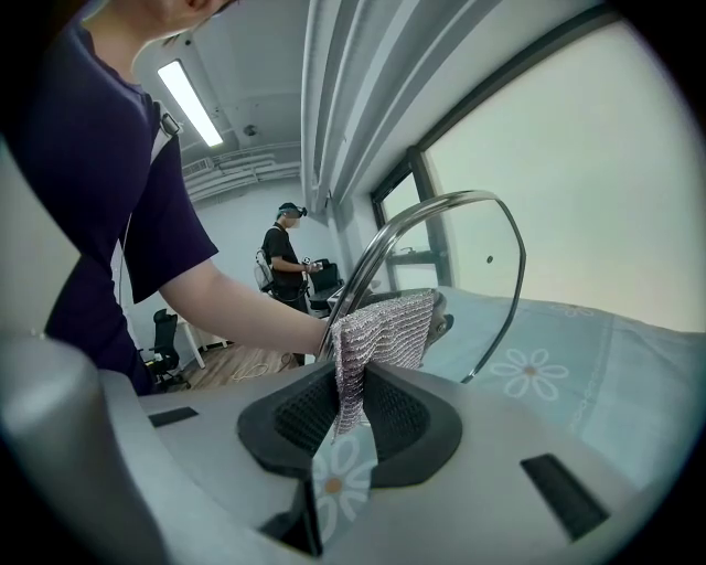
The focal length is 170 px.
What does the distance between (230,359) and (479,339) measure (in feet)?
9.62

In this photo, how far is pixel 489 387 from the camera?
0.21 metres

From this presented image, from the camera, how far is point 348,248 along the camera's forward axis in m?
2.69

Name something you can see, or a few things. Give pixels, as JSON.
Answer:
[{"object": "grey mesh scrubbing cloth", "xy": [380, 330]}]

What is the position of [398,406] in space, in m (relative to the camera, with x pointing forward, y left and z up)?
(0.068, -0.023, -0.061)

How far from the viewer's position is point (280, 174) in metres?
2.43

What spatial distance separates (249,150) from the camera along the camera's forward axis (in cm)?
204.1

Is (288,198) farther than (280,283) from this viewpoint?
Yes

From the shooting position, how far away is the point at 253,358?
2.03 meters

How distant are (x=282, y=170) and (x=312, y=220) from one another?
3.319 ft

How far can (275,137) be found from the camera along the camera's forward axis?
6.619 feet

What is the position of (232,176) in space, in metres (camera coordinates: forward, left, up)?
(2.124, 1.958, 1.722)

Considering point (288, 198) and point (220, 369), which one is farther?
point (288, 198)

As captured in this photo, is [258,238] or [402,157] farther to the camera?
[258,238]

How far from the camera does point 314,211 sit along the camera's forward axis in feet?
9.16

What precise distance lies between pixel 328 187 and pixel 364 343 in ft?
7.59

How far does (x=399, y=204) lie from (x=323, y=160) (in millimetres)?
894

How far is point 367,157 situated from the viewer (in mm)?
1318
